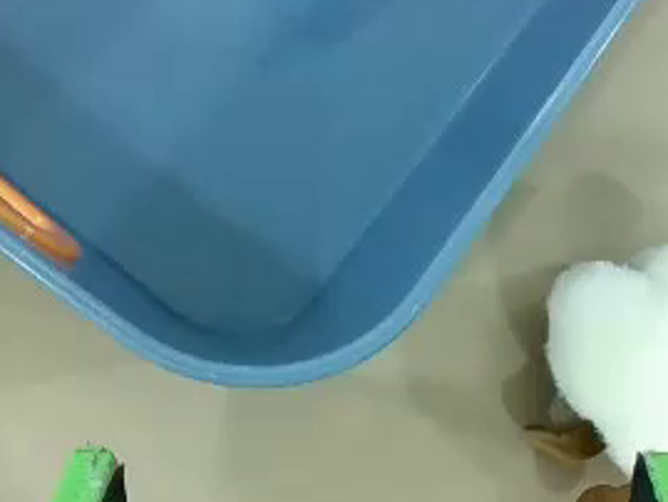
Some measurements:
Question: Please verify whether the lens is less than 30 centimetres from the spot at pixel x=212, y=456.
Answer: yes

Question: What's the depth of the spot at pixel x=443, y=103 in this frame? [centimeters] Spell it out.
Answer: twenty-five centimetres

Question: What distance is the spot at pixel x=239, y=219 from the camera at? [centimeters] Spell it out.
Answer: twenty-four centimetres

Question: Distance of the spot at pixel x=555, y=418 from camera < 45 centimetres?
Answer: yes

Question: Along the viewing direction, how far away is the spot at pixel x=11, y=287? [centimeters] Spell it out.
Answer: twenty-four centimetres

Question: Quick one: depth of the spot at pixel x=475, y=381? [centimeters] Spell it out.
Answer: twenty-six centimetres

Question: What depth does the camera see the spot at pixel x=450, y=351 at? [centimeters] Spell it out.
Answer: twenty-six centimetres

